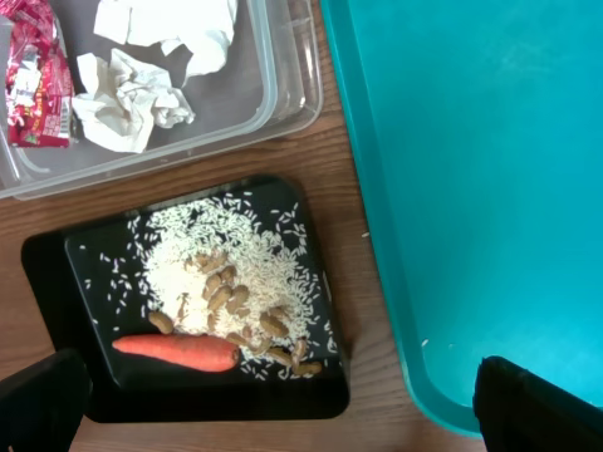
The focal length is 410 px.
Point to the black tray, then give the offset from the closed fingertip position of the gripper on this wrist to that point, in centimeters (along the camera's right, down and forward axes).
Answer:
(55,271), offset (-22.9, 1.0, 28.1)

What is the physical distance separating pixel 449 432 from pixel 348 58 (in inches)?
11.27

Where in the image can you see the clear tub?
[282,77]

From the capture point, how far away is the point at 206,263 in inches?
13.32

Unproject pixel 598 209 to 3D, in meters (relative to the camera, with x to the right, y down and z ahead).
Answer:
(0.180, -0.010, 0.255)

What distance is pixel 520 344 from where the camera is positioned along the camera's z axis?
0.287 meters

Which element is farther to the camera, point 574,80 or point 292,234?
point 292,234

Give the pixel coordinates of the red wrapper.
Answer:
(38, 82)

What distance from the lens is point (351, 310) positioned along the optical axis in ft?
1.047

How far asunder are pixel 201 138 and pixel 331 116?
0.100 metres

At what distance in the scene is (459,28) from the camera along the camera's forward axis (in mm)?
253

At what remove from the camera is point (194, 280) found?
34.4 cm

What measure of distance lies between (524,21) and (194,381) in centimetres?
37.5

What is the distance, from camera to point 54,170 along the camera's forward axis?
0.365 m

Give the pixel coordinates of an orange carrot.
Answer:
(173, 353)

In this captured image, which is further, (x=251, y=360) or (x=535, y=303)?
(x=251, y=360)

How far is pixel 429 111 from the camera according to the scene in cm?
26.9

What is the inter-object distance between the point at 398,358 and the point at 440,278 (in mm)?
74

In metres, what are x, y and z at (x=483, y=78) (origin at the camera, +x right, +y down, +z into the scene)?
(0.111, -0.091, 0.256)

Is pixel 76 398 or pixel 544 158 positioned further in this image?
pixel 544 158

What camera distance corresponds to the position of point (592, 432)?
0.064 m
